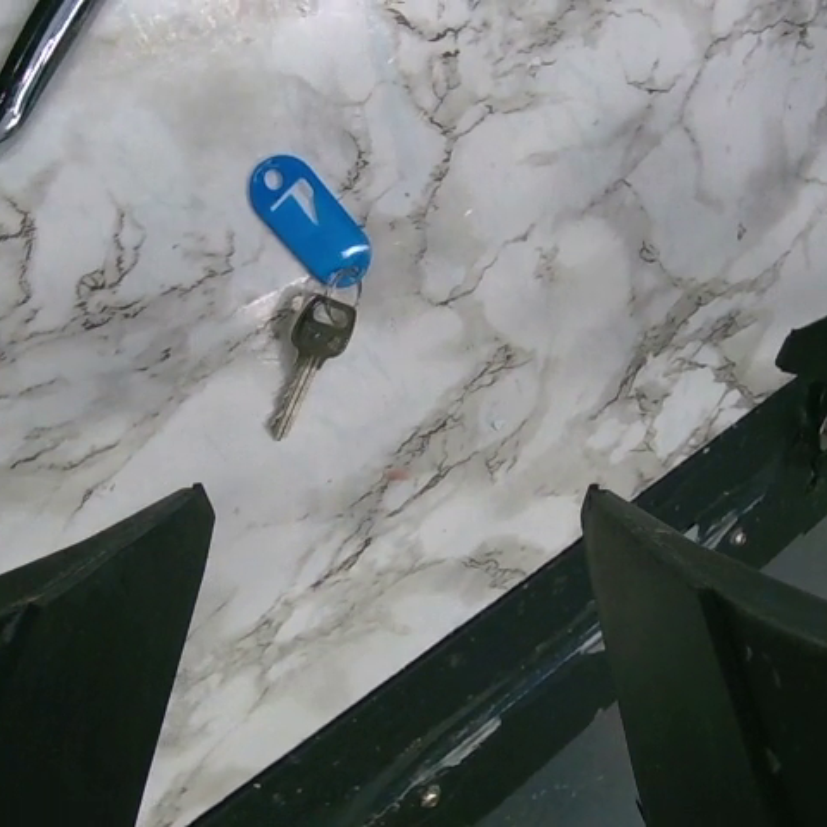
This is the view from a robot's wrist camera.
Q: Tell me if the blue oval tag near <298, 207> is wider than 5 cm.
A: No.
